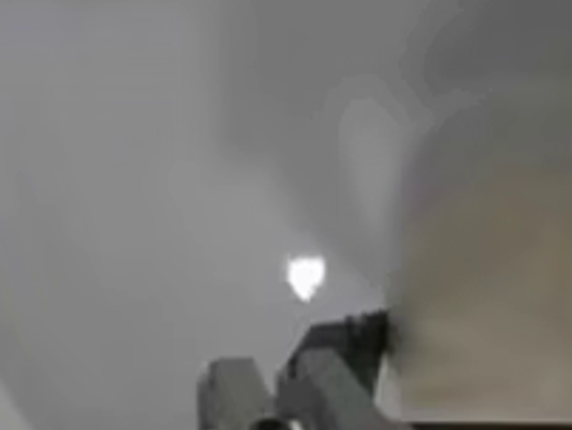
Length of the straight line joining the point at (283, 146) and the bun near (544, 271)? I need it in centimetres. 7.4 centimetres.
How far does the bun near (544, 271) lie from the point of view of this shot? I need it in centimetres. 23.3 centimetres.
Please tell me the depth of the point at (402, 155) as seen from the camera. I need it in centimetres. 24.4 centimetres.
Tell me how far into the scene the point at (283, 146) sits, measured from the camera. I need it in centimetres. 24.9 centimetres.
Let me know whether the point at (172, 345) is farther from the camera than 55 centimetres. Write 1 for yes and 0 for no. 0
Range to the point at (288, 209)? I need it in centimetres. 25.1 centimetres.
